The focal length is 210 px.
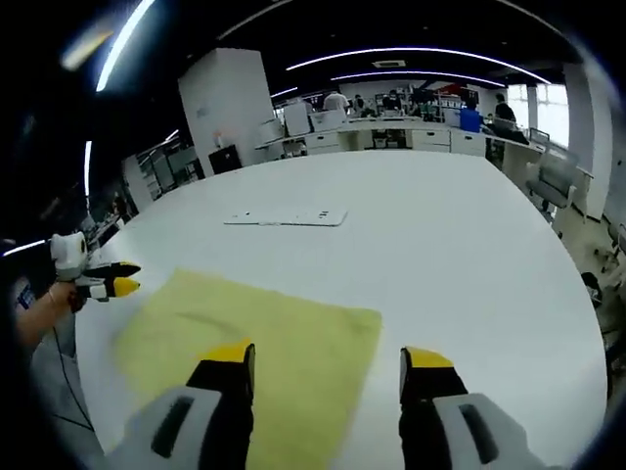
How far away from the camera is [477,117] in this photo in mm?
1341

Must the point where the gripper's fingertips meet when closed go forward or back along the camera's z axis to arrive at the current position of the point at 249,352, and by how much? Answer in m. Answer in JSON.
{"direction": "back", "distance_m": 0.037}

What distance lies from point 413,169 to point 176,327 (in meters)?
0.616

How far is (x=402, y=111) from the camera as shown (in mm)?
4134

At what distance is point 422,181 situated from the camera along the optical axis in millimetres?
423

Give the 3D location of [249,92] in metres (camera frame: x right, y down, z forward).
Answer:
(-1.135, -2.415, 2.289)

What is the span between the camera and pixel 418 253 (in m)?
0.248

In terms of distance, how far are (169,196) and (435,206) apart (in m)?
1.582

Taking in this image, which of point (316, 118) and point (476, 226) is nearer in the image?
point (476, 226)

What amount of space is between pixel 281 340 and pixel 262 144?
2.694 meters

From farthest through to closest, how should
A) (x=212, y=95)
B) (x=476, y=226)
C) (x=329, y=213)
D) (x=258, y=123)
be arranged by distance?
1. (x=258, y=123)
2. (x=212, y=95)
3. (x=329, y=213)
4. (x=476, y=226)

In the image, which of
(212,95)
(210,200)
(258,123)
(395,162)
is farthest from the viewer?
(258,123)

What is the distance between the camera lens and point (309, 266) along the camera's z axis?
27.3 centimetres

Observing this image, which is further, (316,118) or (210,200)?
(316,118)

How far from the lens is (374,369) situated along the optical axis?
15.1 centimetres

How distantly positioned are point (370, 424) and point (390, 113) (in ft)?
18.779

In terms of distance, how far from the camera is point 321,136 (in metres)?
1.995

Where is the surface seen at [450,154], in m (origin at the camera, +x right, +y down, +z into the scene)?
(0.484, -0.376, 0.624)

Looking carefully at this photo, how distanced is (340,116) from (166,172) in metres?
5.483

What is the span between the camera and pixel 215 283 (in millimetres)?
276

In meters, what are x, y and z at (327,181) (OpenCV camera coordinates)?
(0.007, -0.187, 0.529)

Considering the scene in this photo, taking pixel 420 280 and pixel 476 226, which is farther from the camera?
pixel 476 226

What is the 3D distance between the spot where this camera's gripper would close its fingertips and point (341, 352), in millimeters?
52

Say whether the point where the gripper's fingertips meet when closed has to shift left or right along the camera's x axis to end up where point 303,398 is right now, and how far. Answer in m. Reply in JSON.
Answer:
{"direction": "left", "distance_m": 0.028}

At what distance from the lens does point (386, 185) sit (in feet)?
1.422

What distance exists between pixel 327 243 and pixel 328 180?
28.6 centimetres

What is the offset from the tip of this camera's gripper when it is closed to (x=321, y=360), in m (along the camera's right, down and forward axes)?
(-0.014, 0.039, 0.035)
